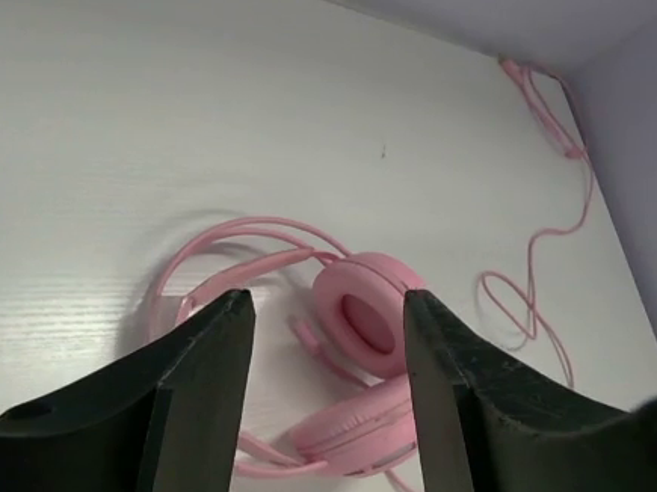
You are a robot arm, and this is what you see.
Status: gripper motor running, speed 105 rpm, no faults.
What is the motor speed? The motor speed is 105 rpm.
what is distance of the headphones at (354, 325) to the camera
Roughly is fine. 44cm.
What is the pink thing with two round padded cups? A pair of headphones.
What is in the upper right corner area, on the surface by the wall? It is a thin pink cable, partly bundled up.
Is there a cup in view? No, there is no cup in view.
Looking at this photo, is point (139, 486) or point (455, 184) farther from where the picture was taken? Point (455, 184).
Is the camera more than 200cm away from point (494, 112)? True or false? False.
